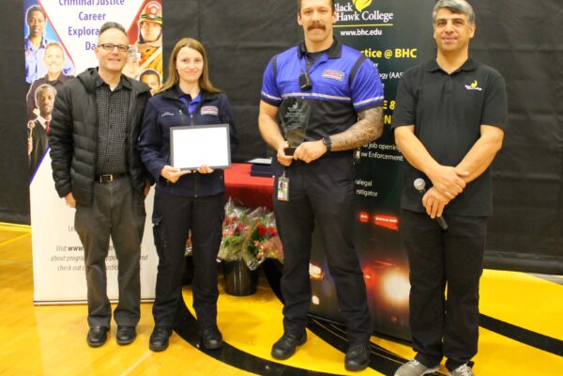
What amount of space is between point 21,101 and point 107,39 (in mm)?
3058

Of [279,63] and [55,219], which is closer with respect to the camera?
[279,63]

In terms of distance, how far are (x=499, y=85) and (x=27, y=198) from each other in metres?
4.78

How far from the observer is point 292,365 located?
3.16m

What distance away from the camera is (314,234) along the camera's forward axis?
3.65 m

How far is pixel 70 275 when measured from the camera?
402cm

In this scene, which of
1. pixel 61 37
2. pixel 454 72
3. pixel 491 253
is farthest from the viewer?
pixel 491 253

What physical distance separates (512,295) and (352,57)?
2289 millimetres

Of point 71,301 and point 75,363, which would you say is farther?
point 71,301

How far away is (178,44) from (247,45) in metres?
2.01

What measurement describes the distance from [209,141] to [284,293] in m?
0.91

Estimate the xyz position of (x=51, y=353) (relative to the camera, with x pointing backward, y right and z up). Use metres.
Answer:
(-3.30, -1.27, -0.91)

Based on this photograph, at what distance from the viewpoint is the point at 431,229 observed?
2742 millimetres

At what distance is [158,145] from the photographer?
3.23 m

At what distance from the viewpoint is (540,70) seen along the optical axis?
4461mm

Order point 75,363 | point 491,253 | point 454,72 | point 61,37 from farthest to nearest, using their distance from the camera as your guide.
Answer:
1. point 491,253
2. point 61,37
3. point 75,363
4. point 454,72

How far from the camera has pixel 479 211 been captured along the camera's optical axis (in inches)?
104

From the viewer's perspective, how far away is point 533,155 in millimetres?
4551

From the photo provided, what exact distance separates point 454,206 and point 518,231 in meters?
2.33

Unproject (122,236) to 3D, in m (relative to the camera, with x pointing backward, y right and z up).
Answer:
(-3.36, -0.89, -0.27)

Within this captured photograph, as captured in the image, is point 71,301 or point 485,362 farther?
point 71,301

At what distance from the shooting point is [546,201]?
15.0 ft

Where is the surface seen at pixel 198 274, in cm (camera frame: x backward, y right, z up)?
(-333, -46, -48)
